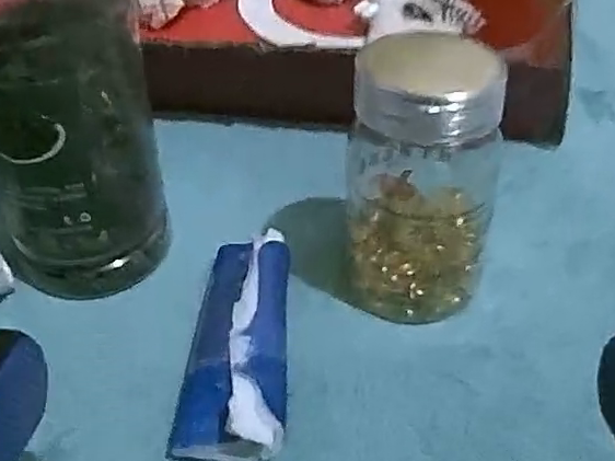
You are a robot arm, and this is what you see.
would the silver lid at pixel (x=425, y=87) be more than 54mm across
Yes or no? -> no
